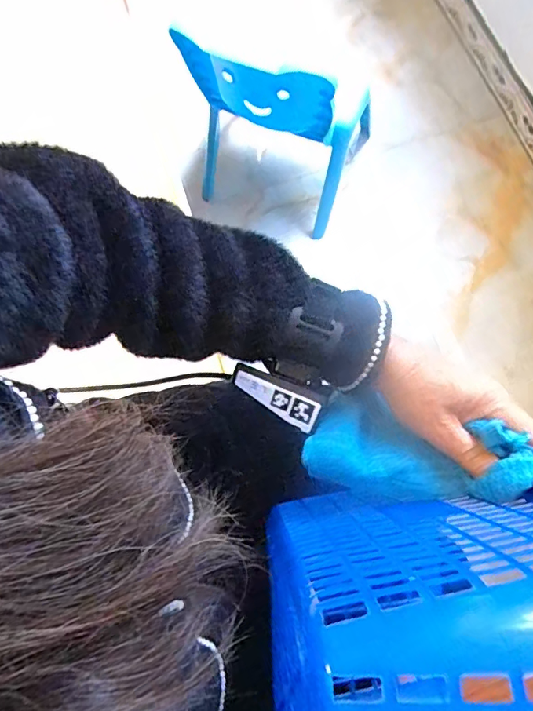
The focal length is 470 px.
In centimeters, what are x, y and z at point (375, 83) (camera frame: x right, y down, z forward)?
(29.0, -72.3, 124.1)

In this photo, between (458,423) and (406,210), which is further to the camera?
(406,210)

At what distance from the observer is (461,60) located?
4.310 ft

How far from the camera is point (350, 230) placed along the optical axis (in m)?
1.202

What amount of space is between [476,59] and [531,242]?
0.588 m

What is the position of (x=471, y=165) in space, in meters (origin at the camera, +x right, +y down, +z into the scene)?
(0.530, -0.492, 1.204)

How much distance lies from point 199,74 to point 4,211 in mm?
843

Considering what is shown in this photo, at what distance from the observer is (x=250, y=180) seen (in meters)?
1.287

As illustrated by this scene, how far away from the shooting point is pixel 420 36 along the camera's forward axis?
1372mm

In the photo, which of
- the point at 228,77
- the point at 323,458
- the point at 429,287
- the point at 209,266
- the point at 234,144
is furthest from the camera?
the point at 234,144

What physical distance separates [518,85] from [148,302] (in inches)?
55.01

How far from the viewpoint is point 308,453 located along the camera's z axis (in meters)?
0.323

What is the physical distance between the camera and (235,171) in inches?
51.37

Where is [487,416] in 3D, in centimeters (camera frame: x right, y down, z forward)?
(14.3, 3.9, 30.3)

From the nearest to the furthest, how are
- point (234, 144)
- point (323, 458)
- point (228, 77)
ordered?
point (323, 458)
point (228, 77)
point (234, 144)

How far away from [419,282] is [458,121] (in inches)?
18.68

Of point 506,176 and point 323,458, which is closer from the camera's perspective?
point 323,458

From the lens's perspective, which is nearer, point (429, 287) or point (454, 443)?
point (454, 443)

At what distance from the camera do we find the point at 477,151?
3.972 ft

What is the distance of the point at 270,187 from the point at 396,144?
14.21 inches

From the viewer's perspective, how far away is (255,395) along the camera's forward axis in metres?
0.332

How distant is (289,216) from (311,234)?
0.077m

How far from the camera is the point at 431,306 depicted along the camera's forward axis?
112.5cm
